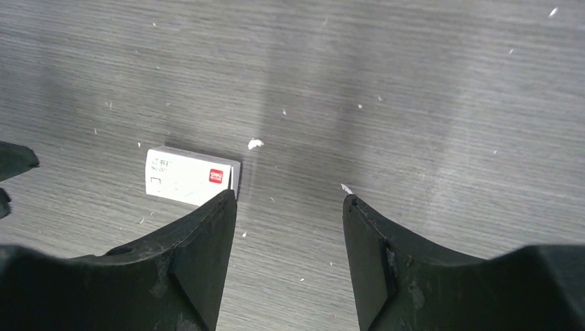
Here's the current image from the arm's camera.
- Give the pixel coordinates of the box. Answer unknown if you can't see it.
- (192, 175)
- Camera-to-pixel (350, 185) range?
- 0.183 meters
